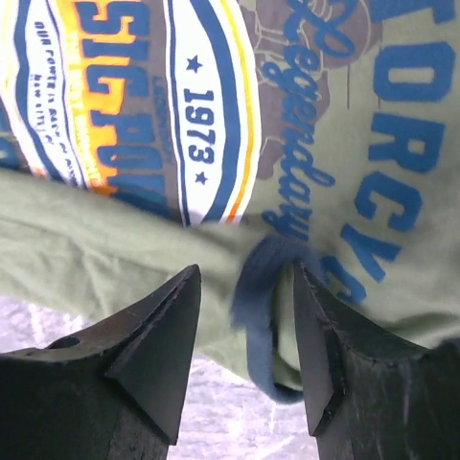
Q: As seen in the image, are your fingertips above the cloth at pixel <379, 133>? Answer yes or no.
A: no
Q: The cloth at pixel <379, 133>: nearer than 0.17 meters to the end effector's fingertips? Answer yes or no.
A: yes
